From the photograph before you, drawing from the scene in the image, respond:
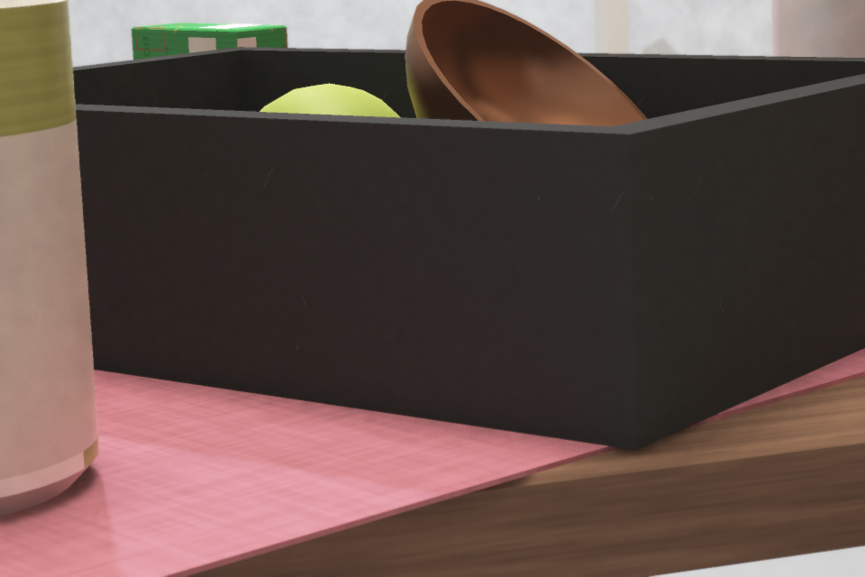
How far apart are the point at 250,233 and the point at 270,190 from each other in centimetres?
1.4

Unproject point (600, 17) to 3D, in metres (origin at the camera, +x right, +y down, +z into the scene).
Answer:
(0.305, -0.492, 3.783)

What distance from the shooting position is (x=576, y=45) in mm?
4114

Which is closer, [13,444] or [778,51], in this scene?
[13,444]

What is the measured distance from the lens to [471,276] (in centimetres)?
51.3

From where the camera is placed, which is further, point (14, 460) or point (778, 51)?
point (778, 51)

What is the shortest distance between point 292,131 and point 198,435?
0.082 m

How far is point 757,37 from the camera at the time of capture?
13.220 feet

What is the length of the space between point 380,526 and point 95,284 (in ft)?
0.526

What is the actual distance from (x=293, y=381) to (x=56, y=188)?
11.7cm

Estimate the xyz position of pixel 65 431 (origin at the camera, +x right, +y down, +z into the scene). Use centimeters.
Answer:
(-8.2, 3.2, 46.4)

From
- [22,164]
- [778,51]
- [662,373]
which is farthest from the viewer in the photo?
[778,51]

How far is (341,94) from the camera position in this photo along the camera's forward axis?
68.8 cm

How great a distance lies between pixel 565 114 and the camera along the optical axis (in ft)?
2.232

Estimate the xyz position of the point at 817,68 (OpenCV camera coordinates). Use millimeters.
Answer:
(121, -69, 653)

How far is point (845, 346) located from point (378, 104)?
0.191m

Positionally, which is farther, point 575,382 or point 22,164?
point 575,382

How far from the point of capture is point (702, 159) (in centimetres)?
50.6

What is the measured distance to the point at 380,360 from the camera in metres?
0.535

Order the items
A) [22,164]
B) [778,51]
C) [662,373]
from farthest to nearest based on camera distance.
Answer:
[778,51] > [662,373] > [22,164]

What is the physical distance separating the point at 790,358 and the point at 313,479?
146 millimetres

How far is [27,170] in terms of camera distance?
44.8 centimetres

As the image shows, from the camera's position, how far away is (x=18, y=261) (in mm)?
448
